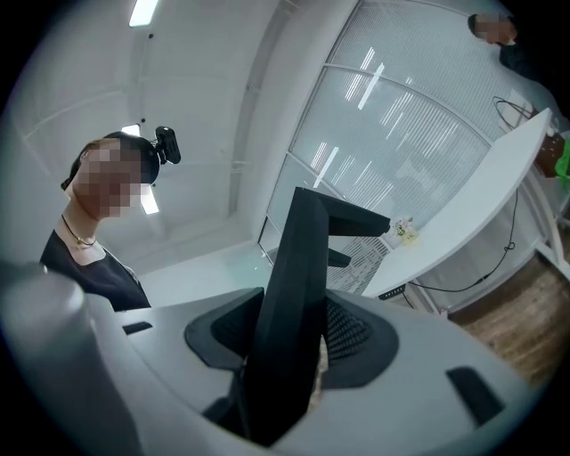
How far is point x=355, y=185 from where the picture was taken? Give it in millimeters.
Roughly 1041 millimeters
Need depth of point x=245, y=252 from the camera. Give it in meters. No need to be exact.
Roughly 2.59 meters
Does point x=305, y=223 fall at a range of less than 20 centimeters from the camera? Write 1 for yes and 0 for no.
1
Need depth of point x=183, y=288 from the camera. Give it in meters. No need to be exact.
Roughly 1.89 meters
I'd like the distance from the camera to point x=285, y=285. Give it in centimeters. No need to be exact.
Roughly 10 centimeters
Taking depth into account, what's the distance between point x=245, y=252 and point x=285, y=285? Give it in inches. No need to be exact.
Roughly 105 inches
